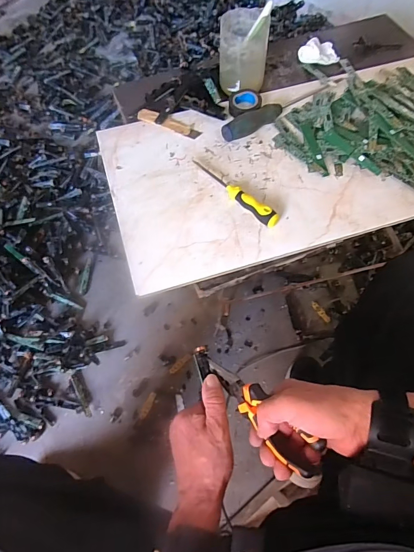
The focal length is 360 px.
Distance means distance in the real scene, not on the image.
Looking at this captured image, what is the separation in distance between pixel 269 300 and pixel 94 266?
0.455 metres

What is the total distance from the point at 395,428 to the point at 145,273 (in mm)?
305

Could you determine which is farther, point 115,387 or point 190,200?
point 115,387

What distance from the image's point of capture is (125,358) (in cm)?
84.2

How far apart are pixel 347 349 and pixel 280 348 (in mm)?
358

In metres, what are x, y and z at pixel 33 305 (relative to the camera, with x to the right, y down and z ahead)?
(-0.414, 0.069, 0.863)

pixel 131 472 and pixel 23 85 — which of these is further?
pixel 23 85

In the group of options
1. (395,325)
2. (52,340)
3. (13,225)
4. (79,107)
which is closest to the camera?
(395,325)

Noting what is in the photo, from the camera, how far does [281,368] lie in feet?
2.712

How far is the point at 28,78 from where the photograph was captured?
1192 mm

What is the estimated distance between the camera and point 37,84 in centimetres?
118.6

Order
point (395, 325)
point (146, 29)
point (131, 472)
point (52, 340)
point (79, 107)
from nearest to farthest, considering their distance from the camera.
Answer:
point (395, 325)
point (131, 472)
point (52, 340)
point (79, 107)
point (146, 29)

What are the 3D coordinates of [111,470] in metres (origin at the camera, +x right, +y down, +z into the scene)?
(-0.197, 0.402, 0.749)

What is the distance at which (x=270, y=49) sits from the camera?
2.158 ft

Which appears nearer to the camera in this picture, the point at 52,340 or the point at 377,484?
the point at 377,484

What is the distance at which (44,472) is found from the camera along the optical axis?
1.206 feet

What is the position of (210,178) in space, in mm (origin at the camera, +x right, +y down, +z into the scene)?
(4, -138, 515)

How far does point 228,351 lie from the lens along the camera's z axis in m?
0.849

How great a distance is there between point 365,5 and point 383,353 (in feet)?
3.847

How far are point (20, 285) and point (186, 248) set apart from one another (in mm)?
563

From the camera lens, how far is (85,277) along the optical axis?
36.48 inches

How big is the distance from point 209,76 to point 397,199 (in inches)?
13.68

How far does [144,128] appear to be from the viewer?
0.553 m
